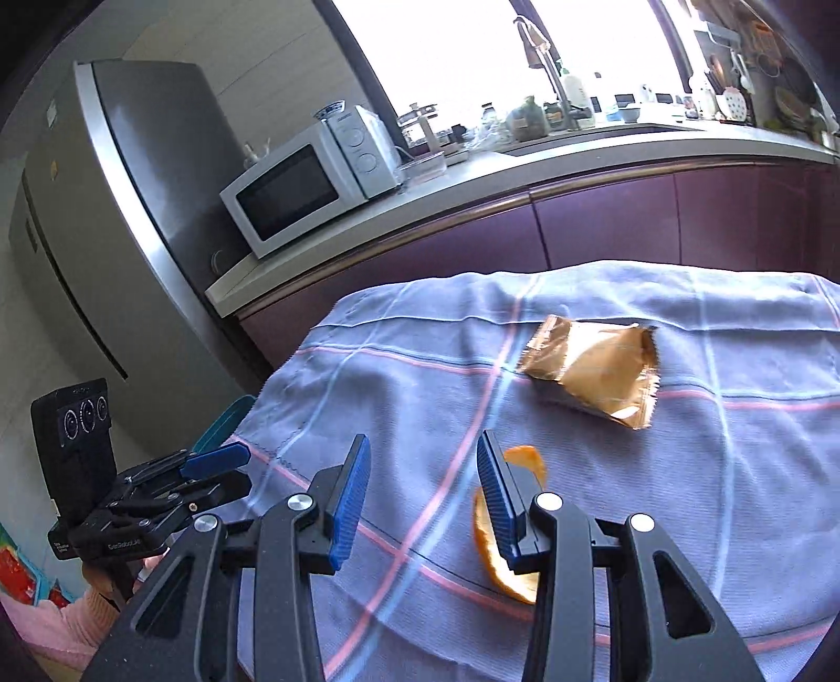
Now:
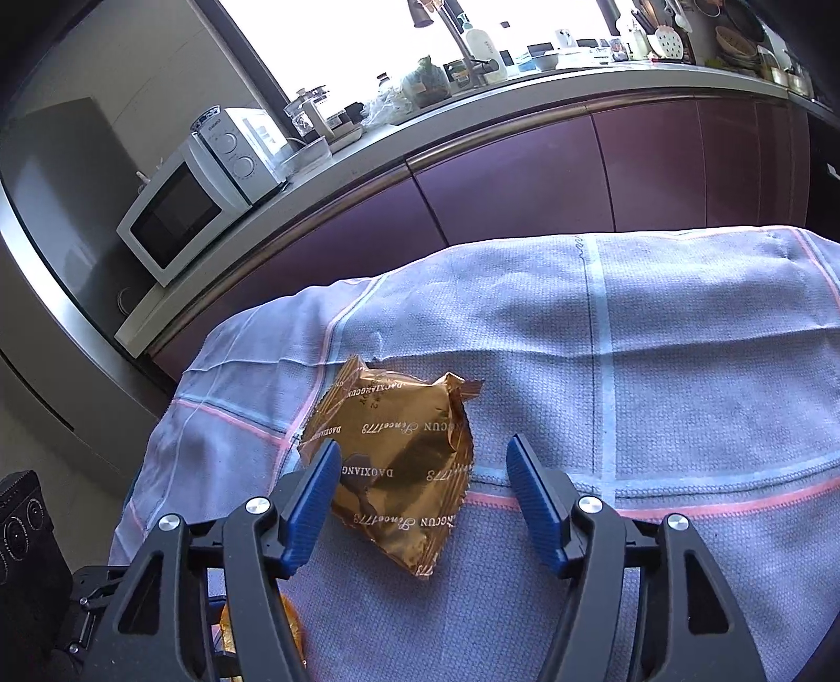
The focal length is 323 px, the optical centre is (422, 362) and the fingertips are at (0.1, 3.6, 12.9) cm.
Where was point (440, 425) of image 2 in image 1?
[642, 345]
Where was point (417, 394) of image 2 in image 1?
[625, 331]
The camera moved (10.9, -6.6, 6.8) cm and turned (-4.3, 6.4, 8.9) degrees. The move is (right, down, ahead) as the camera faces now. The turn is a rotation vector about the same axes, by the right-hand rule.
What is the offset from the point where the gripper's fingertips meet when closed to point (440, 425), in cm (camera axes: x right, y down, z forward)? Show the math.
In image 1: (642, 345)
Lens distortion: too large to triangulate
Depth ≈ 11.7 cm
Right of the camera = (x - centre x) * depth / focal length = (440 - 422) * 11.7 / 323 = 0.7 cm
Down from the camera = (y - centre y) * depth / focal length = (425 - 362) * 11.7 / 323 = 2.3 cm
Offset = (right, down, depth) - fingertips = (0.7, 2.3, 11.7) - (0.1, 3.6, 12.9) = (0.6, -1.3, -1.2) cm
Would closing now pinch that exact spot? maybe
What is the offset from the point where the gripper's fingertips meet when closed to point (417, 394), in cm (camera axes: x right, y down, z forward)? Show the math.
In image 1: (625, 331)
Lens distortion: too large to triangulate
Depth ≈ 12.5 cm
Right of the camera = (x - centre x) * depth / focal length = (417 - 422) * 12.5 / 323 = -0.2 cm
Down from the camera = (y - centre y) * depth / focal length = (394 - 362) * 12.5 / 323 = 1.2 cm
Offset = (right, down, depth) - fingertips = (-0.2, 1.2, 12.5) - (0.1, 3.6, 12.9) = (-0.3, -2.4, -0.4) cm
Would closing now pinch that exact spot? no
